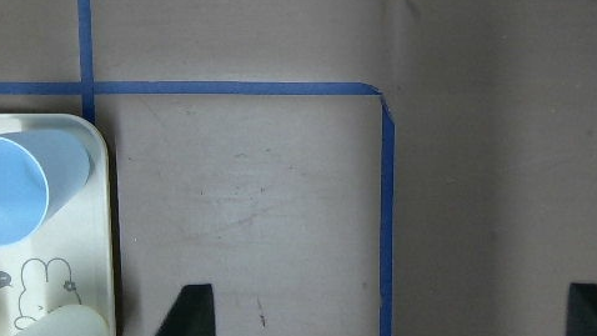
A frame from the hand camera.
How far forward until the jaws are level with the light blue cup @ (11, 179)?
A. 28.4cm
B. 19.1cm
C. 62.2cm
D. 42.0cm
A

Which way, and how far, should the hand shift sideways to be centered on the light blue cup @ (11, 179)?
A. left by 27.6cm
B. right by 27.6cm
A

